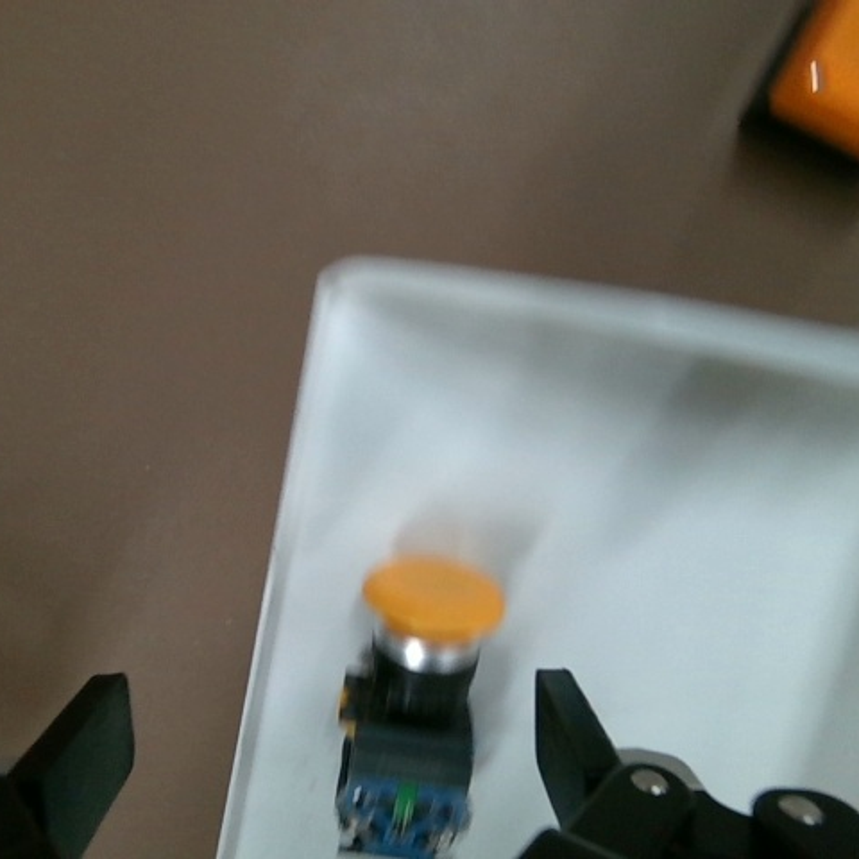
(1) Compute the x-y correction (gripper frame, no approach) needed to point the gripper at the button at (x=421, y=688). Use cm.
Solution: Right by 2.5 cm, then down by 3.3 cm.
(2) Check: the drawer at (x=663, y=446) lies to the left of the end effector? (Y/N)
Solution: N.
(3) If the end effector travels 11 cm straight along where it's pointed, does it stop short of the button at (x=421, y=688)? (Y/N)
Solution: N.
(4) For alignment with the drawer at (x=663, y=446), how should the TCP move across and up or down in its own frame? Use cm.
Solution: Right by 12.1 cm, then up by 4.2 cm.
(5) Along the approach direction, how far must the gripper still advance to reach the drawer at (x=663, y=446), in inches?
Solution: 4.3 in.
